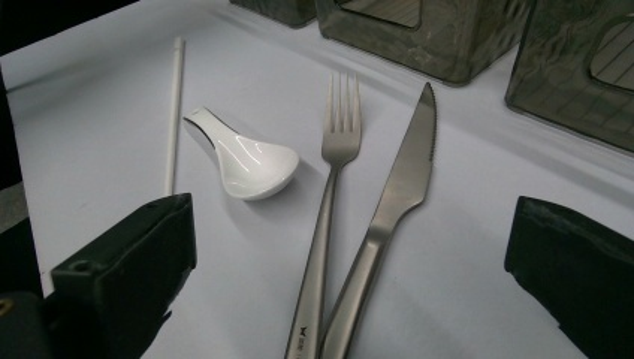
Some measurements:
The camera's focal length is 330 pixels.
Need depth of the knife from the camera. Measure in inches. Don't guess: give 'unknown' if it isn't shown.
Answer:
The knife has a depth from the camera of 6.8 inches.
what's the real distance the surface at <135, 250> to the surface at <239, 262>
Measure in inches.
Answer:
The 3D distance between the surface at <135, 250> and the surface at <239, 262> comes to 4.1 inches.
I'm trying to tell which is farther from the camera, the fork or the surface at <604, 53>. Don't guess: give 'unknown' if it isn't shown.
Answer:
When the fork and the surface at <604, 53> are compared by camera distance, the farther is the fork.
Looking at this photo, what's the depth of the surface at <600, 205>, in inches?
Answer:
The range from the camera to the surface at <600, 205> is 5.6 inches.
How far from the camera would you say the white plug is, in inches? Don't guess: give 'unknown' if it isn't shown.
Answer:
unknown
